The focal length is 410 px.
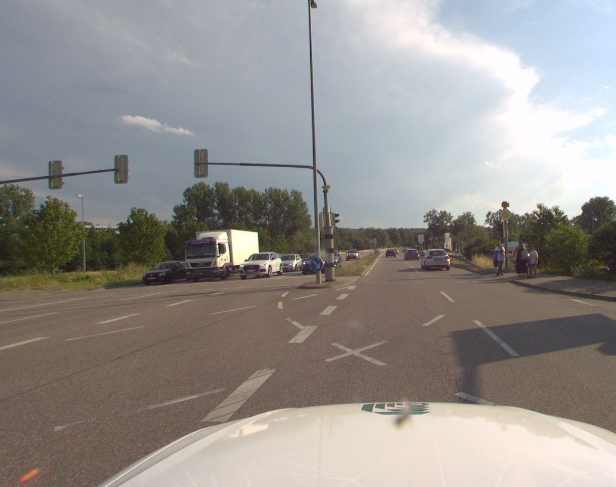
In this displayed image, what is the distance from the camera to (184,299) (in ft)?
50.3

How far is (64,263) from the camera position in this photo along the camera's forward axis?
1897 inches

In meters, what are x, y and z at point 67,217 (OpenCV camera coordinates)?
(-23.56, -2.57, 47.79)

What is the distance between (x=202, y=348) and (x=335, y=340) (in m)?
2.08

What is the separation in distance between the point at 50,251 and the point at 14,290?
19.7 metres

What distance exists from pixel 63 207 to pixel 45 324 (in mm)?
41240

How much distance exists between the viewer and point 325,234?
58.8ft

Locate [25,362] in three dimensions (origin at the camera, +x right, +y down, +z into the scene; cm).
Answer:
(-395, 170, 690)

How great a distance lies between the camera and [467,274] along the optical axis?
22.6 meters

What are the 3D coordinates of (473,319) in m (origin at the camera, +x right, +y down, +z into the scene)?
(3.49, 1.59, 8.11)

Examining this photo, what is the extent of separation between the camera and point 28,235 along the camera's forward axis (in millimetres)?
46477

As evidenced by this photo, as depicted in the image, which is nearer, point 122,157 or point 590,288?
point 590,288

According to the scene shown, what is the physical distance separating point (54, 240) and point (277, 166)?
35.3 meters

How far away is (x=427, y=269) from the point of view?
2750 centimetres

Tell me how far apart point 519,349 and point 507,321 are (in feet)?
8.27

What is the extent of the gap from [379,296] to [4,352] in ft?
29.3

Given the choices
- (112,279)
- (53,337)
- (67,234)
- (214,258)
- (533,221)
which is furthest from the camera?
(67,234)

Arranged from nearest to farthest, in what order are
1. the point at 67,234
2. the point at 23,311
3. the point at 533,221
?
the point at 23,311 → the point at 533,221 → the point at 67,234

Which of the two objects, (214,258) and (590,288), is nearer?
(590,288)

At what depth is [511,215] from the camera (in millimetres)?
21713

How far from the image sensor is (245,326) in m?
8.52

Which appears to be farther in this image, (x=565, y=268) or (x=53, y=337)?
(x=565, y=268)

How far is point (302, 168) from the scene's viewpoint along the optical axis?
1948 cm
